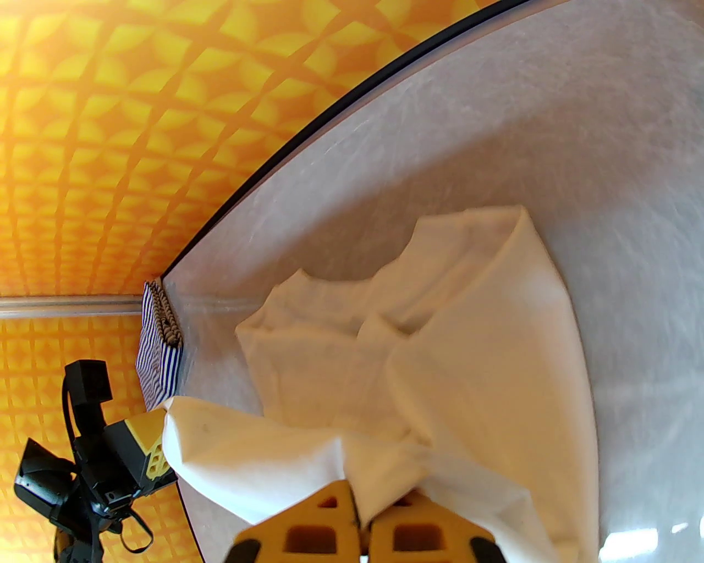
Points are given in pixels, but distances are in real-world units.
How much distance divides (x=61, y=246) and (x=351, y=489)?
0.549 m

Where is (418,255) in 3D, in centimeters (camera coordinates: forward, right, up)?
(22.8, 4.1, 2.8)

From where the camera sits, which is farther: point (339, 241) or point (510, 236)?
point (339, 241)

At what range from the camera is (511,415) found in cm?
18.4

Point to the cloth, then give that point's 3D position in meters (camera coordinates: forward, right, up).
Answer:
(473,330), at (0.203, 0.068, -0.017)

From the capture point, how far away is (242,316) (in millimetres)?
375

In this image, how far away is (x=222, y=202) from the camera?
16.62 inches

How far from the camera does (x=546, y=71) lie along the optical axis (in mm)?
161

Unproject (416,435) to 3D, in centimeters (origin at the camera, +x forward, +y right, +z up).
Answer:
(22.0, 3.9, -8.6)

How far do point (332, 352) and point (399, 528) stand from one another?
0.713ft

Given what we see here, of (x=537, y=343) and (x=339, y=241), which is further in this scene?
(x=339, y=241)

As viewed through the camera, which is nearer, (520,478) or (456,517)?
(456,517)

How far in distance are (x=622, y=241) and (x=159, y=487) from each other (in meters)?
0.403

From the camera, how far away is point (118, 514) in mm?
253

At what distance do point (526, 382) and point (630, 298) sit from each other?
0.239 ft

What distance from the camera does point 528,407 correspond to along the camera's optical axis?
0.178 m

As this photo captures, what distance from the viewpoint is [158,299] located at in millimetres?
558

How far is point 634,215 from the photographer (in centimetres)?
13.7
